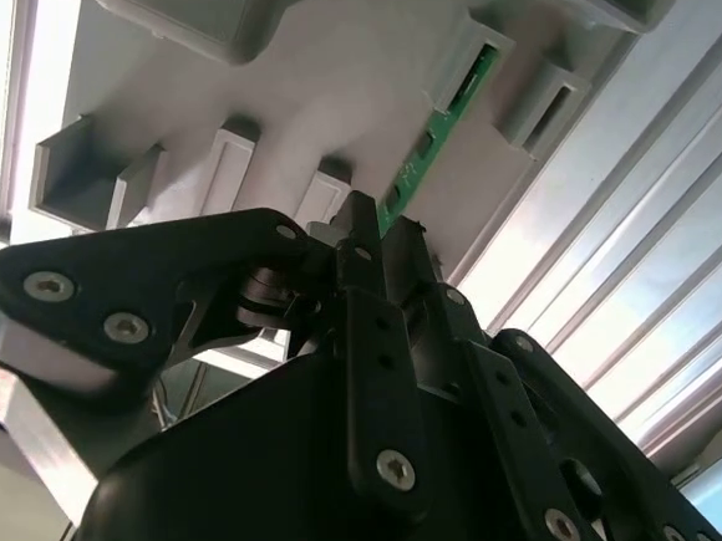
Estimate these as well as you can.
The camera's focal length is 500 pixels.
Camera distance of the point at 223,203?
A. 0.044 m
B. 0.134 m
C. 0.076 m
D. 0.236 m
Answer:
D.
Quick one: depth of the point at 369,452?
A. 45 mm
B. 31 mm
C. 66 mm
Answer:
C.
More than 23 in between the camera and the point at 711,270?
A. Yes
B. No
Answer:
B.
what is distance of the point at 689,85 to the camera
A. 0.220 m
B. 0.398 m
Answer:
A.
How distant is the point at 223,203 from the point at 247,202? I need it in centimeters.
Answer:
1.3 cm
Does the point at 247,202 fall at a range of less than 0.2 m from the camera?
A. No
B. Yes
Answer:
A.
